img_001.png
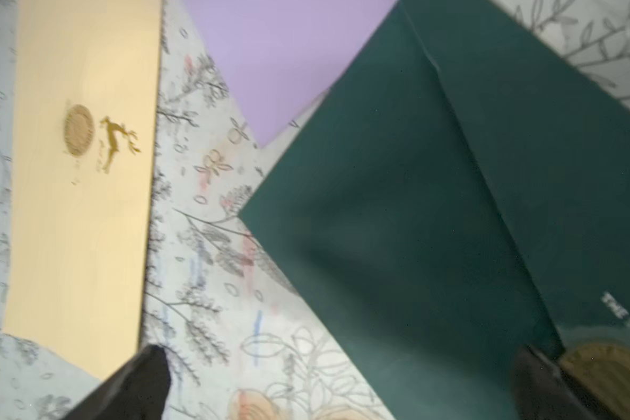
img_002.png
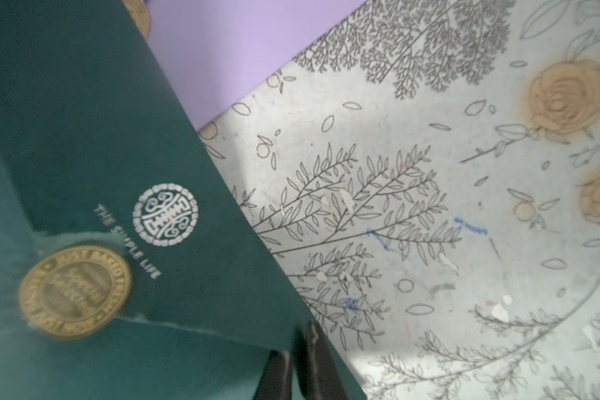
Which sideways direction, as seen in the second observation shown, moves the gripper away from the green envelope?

Right.

